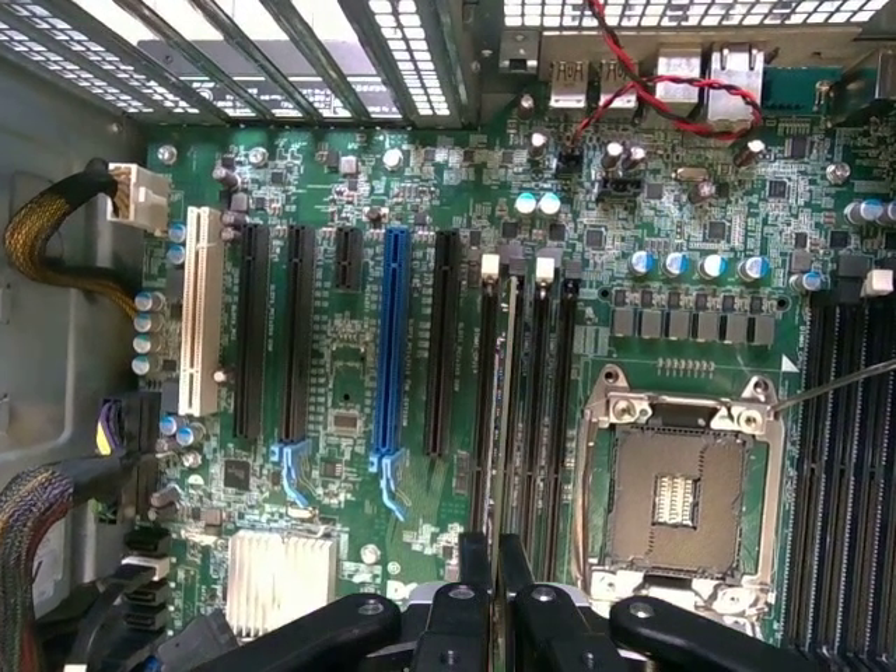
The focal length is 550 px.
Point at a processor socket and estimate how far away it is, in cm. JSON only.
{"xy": [679, 490], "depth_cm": 21.6}
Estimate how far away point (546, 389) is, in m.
0.220
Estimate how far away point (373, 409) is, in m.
0.232
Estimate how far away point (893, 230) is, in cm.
20.4
